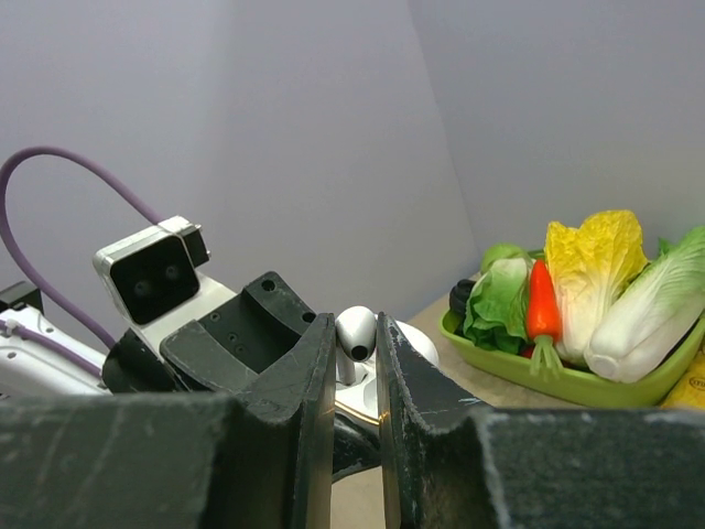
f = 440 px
Range to the point at (236,356)? [inches] A rough figure will do.
9 inches
I'm trying to figure out if the point at (11,373) or the point at (229,92) is closer to the camera. Which?
the point at (11,373)
Next: the point at (382,302) or the point at (290,81), which is closer to the camera?
the point at (290,81)
What is the distance between the point at (11,373) and the point at (236,356), measured point to point? [inches] A rough figure will do.
10 inches
Any idea how far the point at (290,81) is from the point at (538,219)? [inches] A rough figure will do.
21 inches
how far past the point at (538,219) is the point at (466,237), depth-wise
[inches] A rough figure will do.
7 inches
